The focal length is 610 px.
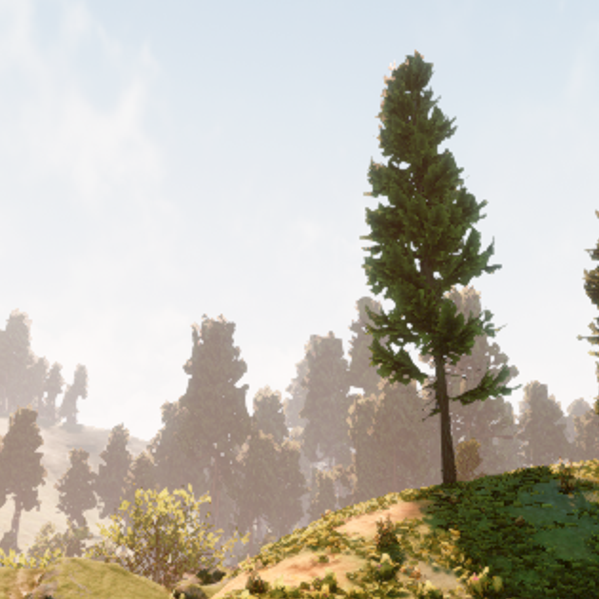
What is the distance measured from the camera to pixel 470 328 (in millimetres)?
19993

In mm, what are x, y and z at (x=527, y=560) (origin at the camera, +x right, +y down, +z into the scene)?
(5339, 6117, 13232)

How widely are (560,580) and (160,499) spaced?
44.6m

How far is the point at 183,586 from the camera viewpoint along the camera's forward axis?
14.2 m

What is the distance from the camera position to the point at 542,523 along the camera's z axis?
590 inches

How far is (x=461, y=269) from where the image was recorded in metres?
20.9

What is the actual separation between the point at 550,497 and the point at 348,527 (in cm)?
584

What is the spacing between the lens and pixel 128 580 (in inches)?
514

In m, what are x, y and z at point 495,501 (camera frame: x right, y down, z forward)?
(5.59, 5.81, 16.46)

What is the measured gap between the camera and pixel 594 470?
1839 cm

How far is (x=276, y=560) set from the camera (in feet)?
47.7

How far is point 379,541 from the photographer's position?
14424mm

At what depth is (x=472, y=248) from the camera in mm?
20343

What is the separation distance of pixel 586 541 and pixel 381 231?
41.6 ft

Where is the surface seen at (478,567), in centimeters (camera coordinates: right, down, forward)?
(405, 609, 1281)
